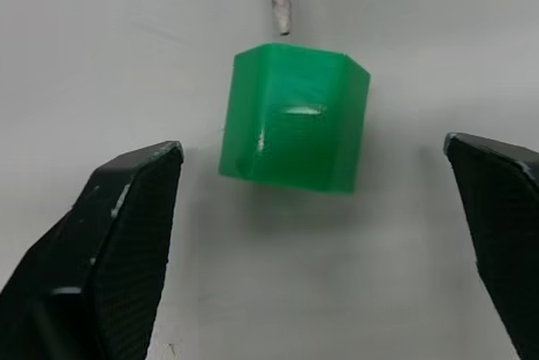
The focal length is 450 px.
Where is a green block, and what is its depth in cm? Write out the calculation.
Location: (298, 98)
Edge pixels: (285, 184), (305, 47)
Apparent span = sqrt((305 - 285)**2 + (184 - 47)**2) = 138 px
Physical span ~ 2.7 cm
Distance from the camera = focal length * physical span / apparent span = 450 * 2.7 / 138 = 8.8 cm
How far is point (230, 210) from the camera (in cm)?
11.1
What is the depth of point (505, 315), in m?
0.08
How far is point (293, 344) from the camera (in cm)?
10.7
